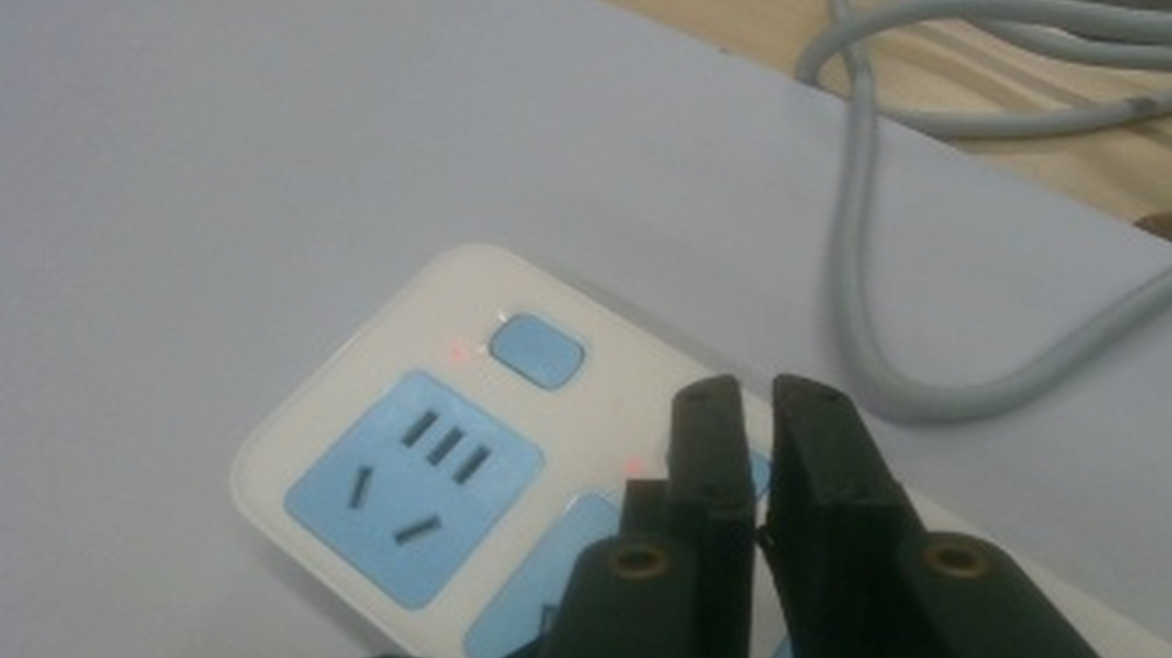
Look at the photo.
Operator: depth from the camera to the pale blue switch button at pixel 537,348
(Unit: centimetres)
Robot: Roughly 14.7 centimetres
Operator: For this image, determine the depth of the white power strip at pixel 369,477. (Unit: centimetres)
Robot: Roughly 13.4 centimetres
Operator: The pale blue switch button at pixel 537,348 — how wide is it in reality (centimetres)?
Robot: Roughly 1.1 centimetres
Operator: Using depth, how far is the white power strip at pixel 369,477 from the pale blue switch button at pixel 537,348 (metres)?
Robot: Roughly 0.038 metres
